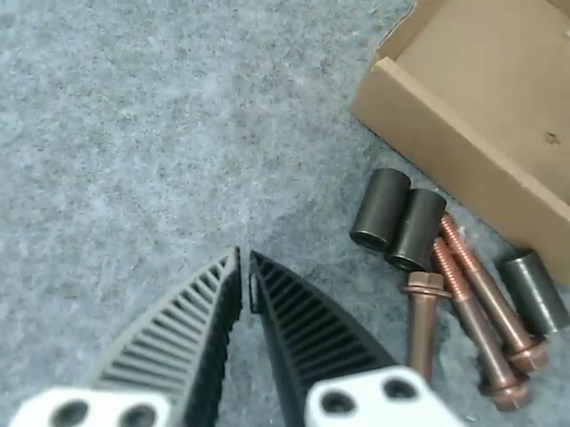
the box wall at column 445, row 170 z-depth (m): 0.18
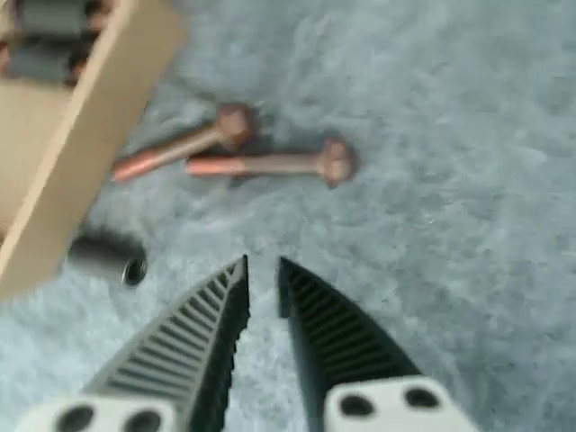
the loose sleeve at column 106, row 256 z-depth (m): 0.20
